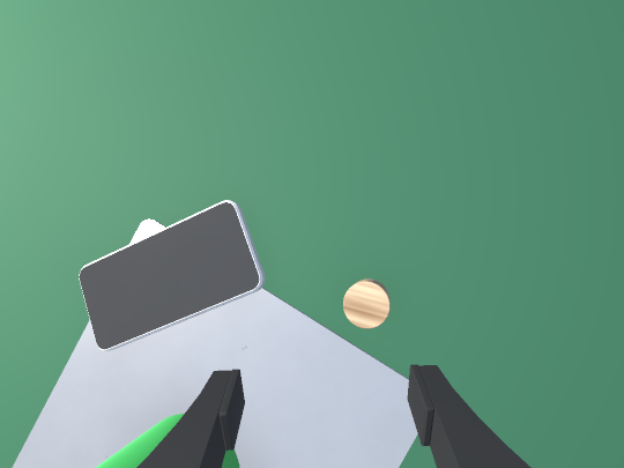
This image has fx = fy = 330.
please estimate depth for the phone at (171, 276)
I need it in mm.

approx. 254 mm

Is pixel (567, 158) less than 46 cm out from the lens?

yes

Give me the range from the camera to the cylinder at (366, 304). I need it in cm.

approx. 20.3 cm

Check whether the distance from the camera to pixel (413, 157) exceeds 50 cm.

no

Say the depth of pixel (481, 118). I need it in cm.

approx. 22.2 cm

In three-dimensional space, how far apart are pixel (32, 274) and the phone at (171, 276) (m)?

approx. 0.147 m

